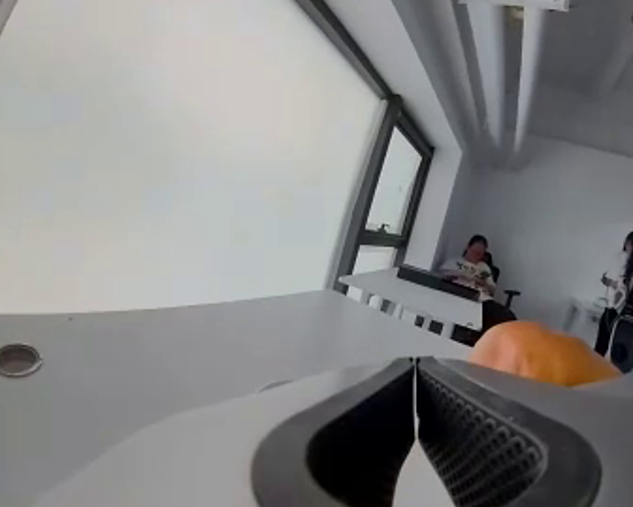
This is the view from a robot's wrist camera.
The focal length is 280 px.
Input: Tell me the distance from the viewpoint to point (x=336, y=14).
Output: 91.6 cm
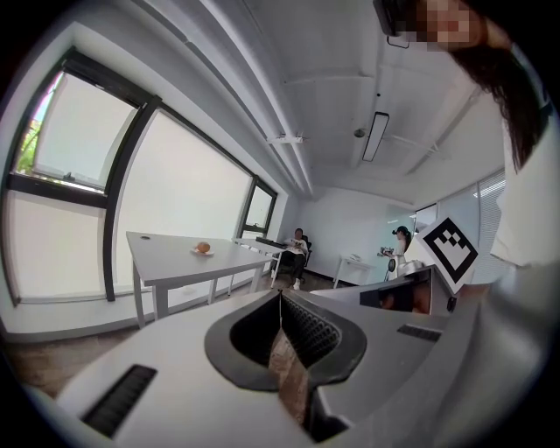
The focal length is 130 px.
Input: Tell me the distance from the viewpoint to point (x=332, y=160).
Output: 331.7 cm
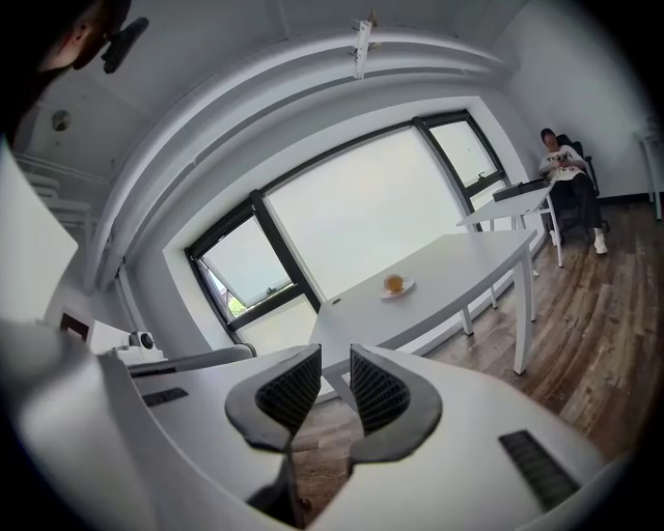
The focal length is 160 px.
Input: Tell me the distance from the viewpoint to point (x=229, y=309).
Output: 146.5 cm
